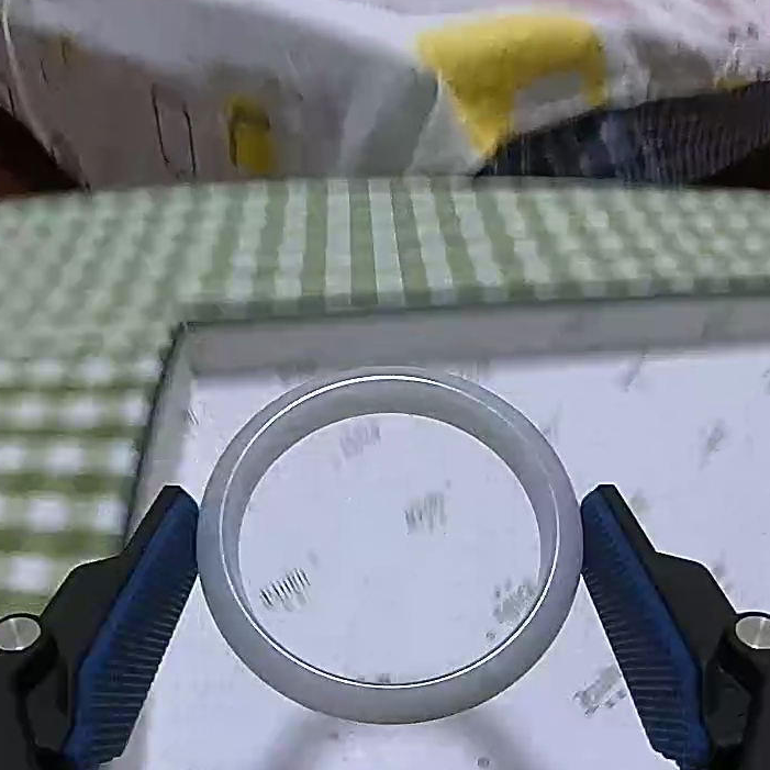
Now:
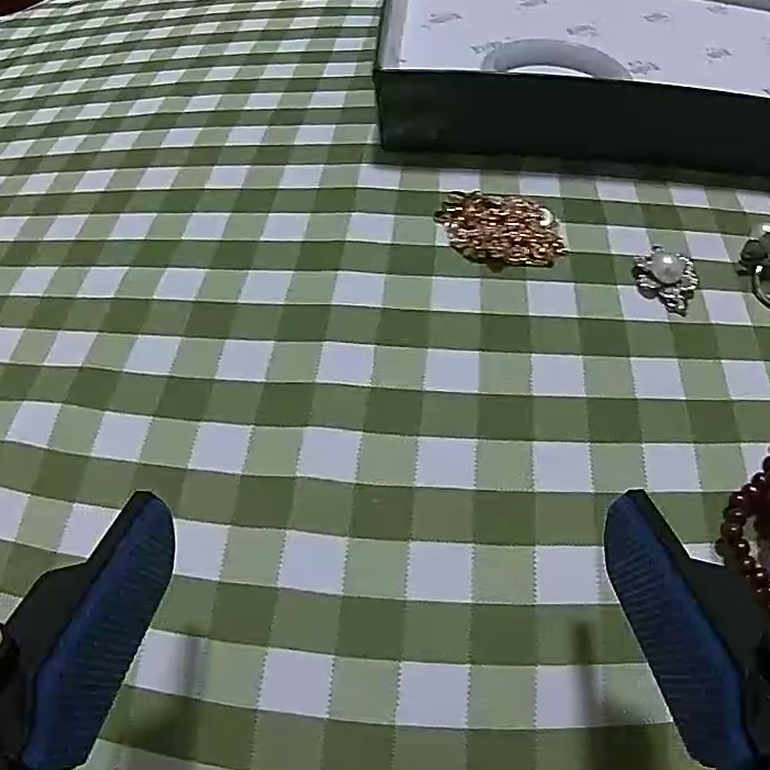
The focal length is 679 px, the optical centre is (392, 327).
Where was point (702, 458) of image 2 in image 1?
out of view
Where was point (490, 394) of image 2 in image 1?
out of view
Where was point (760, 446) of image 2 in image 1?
out of view
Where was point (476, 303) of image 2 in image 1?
out of view
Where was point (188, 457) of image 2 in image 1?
out of view
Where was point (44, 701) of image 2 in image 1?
on the gripper
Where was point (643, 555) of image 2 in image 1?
on the gripper
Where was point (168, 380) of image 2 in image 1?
out of view
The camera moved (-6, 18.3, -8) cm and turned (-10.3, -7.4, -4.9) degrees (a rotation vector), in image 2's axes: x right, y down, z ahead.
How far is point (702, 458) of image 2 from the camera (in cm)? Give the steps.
In image 1: out of view, so can't triangulate
Depth by eye ~ 16.1 cm
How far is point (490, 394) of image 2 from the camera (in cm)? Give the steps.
In image 1: out of view, so can't triangulate
Depth by eye ~ 17.7 cm
